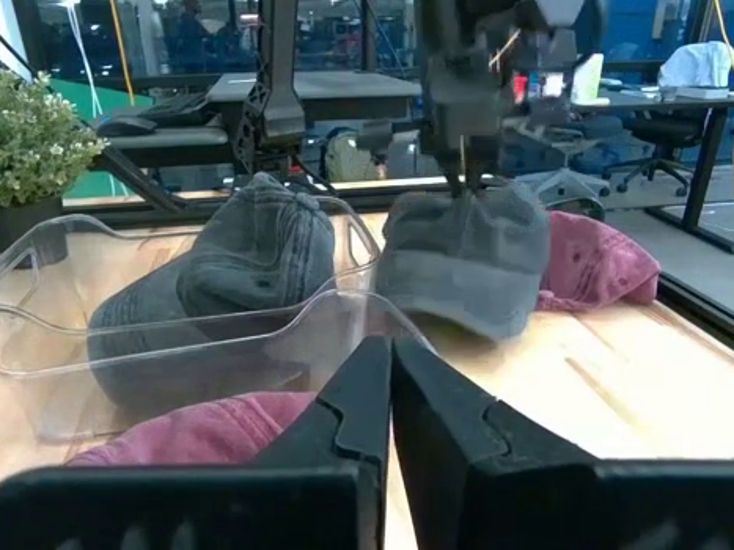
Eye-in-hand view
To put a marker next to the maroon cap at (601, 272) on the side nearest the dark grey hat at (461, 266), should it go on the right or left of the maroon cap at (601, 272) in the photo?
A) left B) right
A)
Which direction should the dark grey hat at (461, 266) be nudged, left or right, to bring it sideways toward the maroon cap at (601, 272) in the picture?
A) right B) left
A)
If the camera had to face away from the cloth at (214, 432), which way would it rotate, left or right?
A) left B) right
B)
